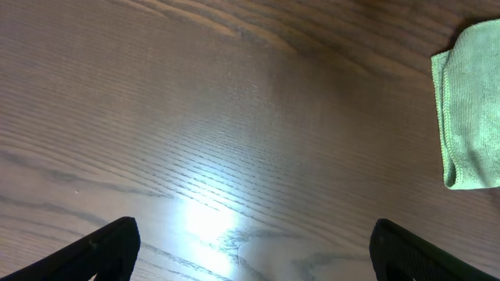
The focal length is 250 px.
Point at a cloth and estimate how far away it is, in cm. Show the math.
Position in the image: (466, 66)
Edges: (465, 30), (465, 189)
Size in the image = 189 - 30 = 159 px
Real size ≈ 15.1 cm
Distance from the camera = focal length * real size / size in the image = 250 * 15.1 / 159 = 23.7 cm
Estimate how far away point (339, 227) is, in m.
0.27
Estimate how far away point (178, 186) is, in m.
0.27
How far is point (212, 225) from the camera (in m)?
0.28
